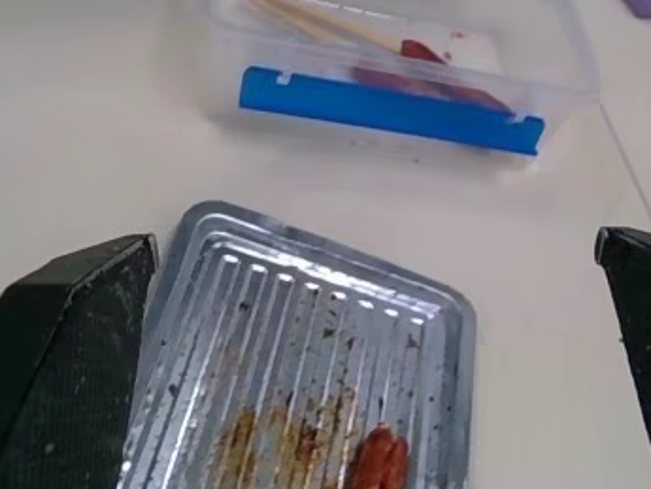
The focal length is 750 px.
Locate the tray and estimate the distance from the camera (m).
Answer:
[227, 363], 0.295 m

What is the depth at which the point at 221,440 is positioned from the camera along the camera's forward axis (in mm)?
277

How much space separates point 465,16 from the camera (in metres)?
0.50

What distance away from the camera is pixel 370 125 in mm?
383

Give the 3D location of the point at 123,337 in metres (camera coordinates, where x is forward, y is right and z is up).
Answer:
(0.090, -0.024, -0.011)

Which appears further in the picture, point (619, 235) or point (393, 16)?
point (393, 16)

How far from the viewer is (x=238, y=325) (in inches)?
12.03

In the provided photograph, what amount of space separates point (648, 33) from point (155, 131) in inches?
15.04

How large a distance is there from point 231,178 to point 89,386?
285 millimetres

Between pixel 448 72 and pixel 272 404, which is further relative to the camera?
pixel 448 72

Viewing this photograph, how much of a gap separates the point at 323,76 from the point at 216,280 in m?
0.12

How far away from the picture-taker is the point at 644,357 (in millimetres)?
89

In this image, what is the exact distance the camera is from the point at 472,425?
314mm

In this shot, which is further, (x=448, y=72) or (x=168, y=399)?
(x=448, y=72)

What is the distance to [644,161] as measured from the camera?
450 mm

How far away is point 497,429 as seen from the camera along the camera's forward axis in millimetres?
318

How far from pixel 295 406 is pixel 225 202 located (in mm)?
94

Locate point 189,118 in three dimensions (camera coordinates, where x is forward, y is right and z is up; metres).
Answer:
(0.373, -0.068, 0.063)
